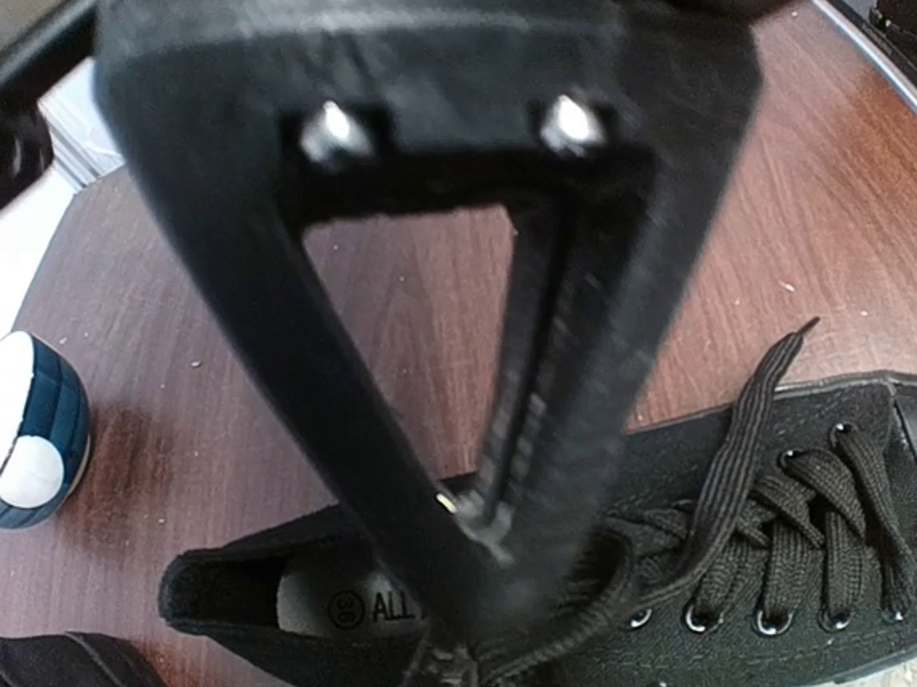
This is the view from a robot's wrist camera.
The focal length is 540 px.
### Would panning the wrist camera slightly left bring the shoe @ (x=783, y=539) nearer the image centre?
no

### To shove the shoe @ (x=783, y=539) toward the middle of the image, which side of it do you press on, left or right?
right

